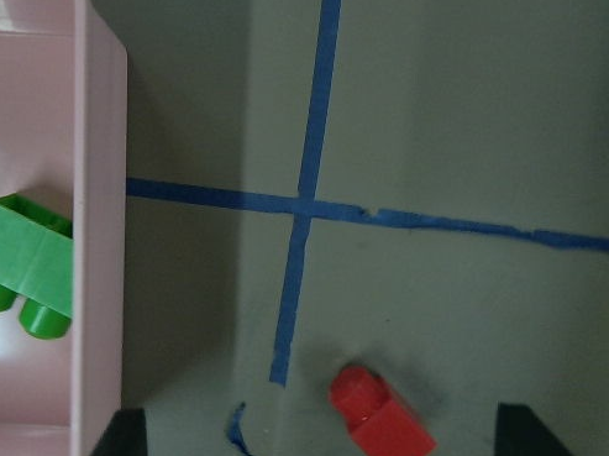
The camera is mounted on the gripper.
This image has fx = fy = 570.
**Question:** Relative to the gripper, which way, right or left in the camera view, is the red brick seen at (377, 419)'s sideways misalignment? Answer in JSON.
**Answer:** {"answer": "right"}

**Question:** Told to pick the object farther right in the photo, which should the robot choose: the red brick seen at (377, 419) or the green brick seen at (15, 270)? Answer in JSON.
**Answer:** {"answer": "the red brick"}

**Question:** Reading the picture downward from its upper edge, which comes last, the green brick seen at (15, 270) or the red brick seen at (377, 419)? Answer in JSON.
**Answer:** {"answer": "the red brick"}

